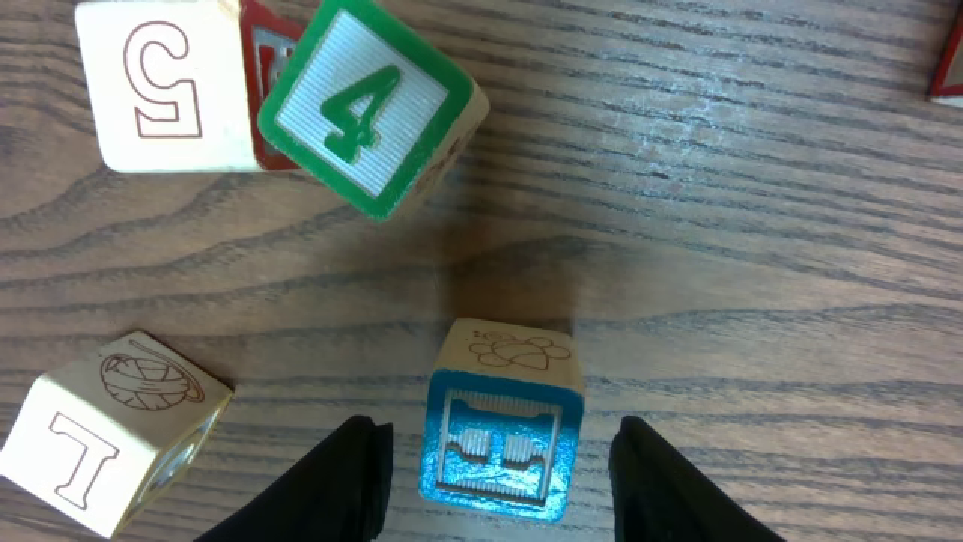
I'm about to grab the bright blue printed cube seen at 506,390. How wide is it in inches? Answer: Approximately 1.1 in.
How much distance separates the camera from the bright blue printed cube seen at 506,390 in inches? Answer: Approximately 3.6 in.
